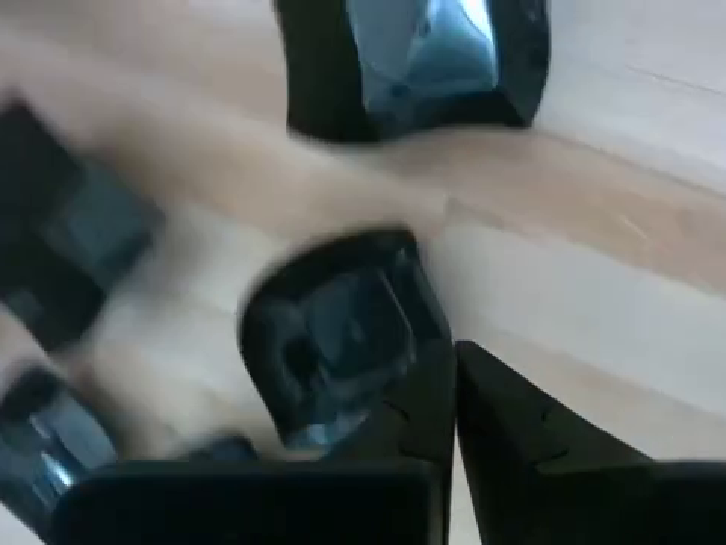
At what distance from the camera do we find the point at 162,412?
0.888ft

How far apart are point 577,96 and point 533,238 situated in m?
0.06

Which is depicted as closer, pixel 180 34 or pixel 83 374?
pixel 180 34

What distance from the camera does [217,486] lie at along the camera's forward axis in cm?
3.6

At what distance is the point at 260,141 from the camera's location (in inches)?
8.68

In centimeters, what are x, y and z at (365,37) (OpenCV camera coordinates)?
(0.1, -7.9, 16.4)

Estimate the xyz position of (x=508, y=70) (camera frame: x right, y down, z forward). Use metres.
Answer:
(0.049, -0.067, 0.161)

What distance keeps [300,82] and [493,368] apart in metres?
0.13

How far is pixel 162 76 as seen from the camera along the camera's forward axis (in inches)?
9.01

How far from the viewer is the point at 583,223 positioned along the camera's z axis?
7.33 inches

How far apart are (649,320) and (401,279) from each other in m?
0.10

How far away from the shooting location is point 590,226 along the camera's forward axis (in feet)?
0.61

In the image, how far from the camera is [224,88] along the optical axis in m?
0.22

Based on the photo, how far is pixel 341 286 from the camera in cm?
20.7

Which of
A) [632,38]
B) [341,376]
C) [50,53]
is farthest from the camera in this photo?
[50,53]

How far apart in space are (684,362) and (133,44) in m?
0.27

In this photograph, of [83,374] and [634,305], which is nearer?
[634,305]

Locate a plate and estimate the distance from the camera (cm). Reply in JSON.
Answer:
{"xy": [339, 341], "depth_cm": 20.7}
